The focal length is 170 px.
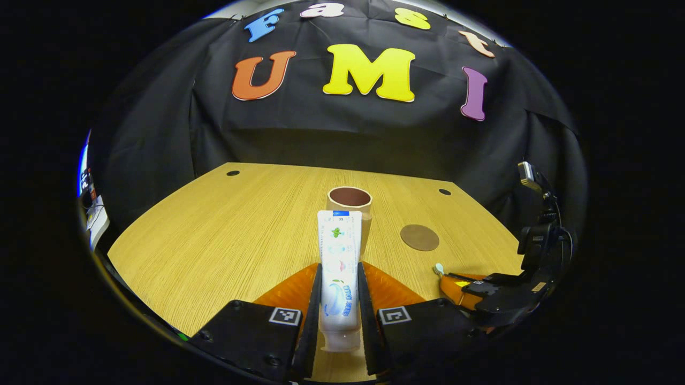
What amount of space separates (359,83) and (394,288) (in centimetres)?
68.4

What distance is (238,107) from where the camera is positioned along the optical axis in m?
0.54

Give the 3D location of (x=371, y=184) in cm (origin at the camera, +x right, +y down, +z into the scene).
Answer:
(10.0, -4.4, 55.6)

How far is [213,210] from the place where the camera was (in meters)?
0.34

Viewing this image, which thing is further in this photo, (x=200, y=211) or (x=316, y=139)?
(x=316, y=139)

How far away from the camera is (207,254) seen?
8.75 inches

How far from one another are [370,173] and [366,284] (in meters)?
0.58

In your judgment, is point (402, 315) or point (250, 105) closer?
point (402, 315)

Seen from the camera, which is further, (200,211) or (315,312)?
(200,211)

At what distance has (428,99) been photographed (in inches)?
19.47

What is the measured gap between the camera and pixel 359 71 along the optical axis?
0.48m

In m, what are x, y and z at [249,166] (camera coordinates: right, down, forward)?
(-0.386, -0.146, 0.643)

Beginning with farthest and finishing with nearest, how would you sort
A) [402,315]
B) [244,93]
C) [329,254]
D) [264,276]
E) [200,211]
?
[244,93] > [200,211] > [264,276] > [329,254] > [402,315]

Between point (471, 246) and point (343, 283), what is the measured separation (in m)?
0.35

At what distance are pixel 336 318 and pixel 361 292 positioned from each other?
42mm

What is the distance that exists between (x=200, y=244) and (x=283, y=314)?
0.30 metres

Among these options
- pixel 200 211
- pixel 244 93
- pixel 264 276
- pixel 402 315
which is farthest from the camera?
pixel 244 93

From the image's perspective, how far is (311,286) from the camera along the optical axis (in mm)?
107

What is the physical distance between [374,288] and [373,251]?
192 millimetres

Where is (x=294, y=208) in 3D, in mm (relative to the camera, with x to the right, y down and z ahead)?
(-110, 34, 398)

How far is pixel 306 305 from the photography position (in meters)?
0.08

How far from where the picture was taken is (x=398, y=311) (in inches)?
2.53

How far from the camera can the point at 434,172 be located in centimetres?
65.1
